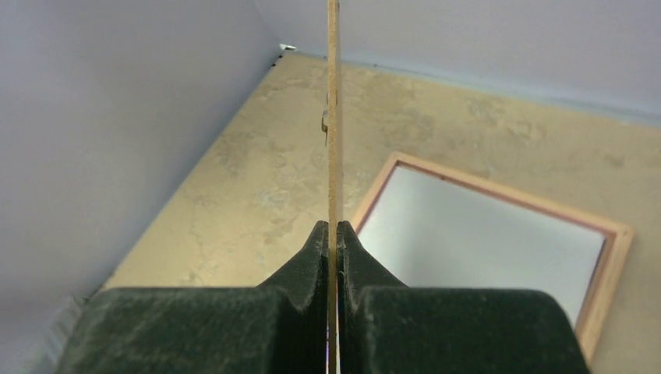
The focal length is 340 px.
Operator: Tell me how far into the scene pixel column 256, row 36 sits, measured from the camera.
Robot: about 81.7 cm
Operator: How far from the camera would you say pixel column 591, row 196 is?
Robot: about 45.4 cm
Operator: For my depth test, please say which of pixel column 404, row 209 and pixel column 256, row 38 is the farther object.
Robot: pixel column 256, row 38
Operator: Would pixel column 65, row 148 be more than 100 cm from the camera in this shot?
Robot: no
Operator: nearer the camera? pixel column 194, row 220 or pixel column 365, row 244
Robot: pixel column 365, row 244
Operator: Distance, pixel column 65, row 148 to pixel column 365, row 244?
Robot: about 54.5 cm
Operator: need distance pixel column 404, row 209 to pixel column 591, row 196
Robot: about 25.3 cm
